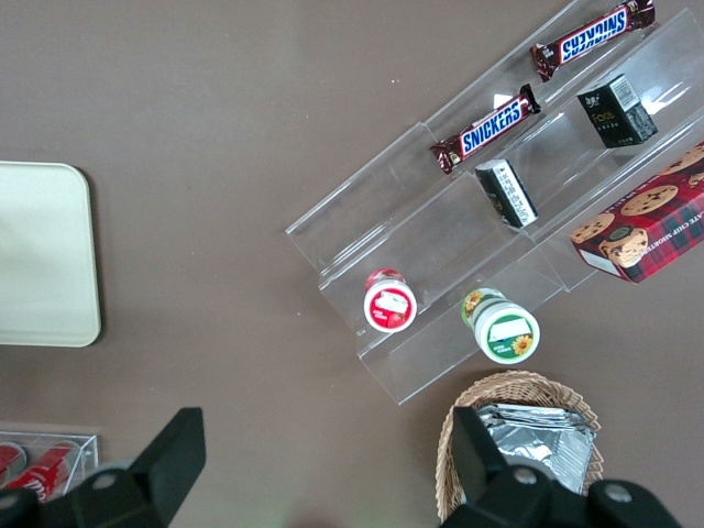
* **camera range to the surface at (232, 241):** 59 centimeters
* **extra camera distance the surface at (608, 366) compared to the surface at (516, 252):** 11 centimeters
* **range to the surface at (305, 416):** 64 centimeters
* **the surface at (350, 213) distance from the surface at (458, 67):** 23 centimeters
